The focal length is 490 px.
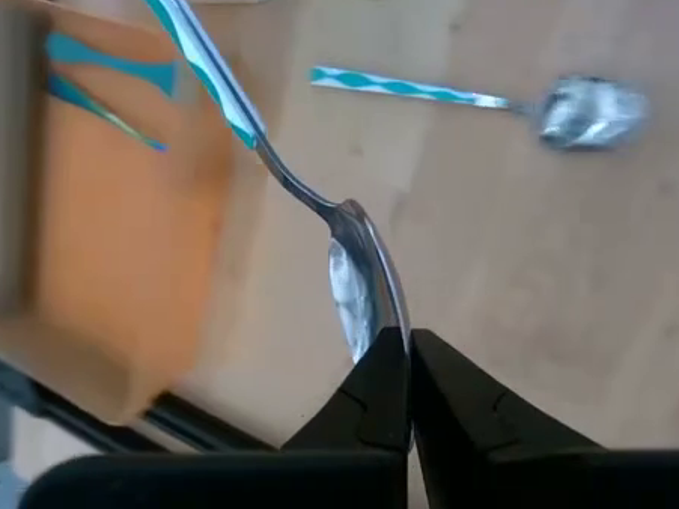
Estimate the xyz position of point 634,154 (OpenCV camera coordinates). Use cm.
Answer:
(14.5, -4.9, 23.4)

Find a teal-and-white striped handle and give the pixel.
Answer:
(196, 51)

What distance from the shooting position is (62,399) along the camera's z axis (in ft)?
1.46

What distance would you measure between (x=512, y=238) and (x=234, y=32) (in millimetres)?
212

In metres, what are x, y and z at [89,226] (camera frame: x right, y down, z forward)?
(-0.200, -0.022, 0.397)

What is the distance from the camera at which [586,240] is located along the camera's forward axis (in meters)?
0.25

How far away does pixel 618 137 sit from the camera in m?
0.23

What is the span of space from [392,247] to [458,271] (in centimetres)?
4.3

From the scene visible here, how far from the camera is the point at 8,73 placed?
0.35 meters

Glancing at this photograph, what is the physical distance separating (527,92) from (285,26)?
14.7cm

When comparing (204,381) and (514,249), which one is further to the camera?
(204,381)

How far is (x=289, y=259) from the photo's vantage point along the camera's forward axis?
13.01 inches

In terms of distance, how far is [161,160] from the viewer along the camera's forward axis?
13.88 inches

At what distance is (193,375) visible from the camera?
39.2cm

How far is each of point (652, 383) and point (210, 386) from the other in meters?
0.30

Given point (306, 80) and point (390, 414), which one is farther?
point (306, 80)

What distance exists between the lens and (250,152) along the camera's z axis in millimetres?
324
